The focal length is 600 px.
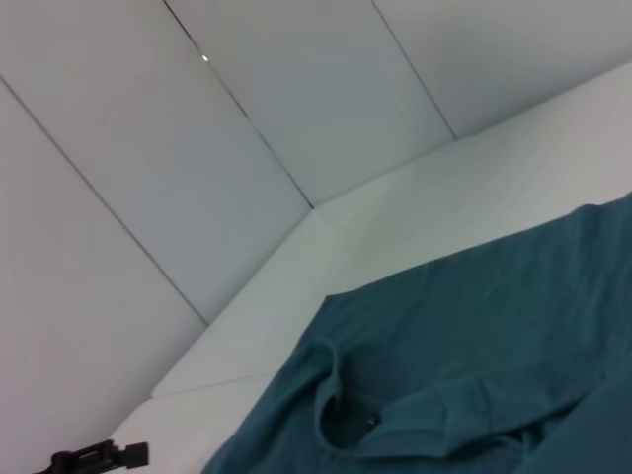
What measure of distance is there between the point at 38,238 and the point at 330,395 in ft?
2.102

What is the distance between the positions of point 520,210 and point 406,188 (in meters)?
0.385

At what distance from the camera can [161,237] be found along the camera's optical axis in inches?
43.52

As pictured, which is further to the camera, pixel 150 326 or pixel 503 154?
pixel 150 326

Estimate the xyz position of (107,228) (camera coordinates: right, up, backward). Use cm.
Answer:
(-37.1, 1.9, -104.1)

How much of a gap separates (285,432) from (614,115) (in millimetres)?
565

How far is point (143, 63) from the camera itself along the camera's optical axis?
1.146 m

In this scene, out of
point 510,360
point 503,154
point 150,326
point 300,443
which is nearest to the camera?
point 510,360

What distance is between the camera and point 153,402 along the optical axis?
3.064 feet

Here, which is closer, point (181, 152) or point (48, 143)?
point (48, 143)

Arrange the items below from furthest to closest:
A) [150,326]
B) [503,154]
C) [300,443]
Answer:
[150,326] > [503,154] > [300,443]

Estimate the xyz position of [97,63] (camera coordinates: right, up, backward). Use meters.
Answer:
(-0.401, 0.315, -1.081)

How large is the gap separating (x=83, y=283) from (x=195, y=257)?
215mm

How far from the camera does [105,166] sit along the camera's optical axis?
3.469 ft

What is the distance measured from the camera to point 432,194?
3.112 ft

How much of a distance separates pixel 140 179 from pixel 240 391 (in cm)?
50.9

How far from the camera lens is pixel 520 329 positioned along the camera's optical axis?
1.587ft

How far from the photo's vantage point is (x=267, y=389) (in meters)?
0.660

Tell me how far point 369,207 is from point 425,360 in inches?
23.31

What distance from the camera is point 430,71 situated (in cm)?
107.0

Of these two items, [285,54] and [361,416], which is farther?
[285,54]

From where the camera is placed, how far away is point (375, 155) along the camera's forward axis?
4.019 feet

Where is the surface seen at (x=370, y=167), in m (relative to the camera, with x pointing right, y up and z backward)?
(0.103, 0.151, -1.247)
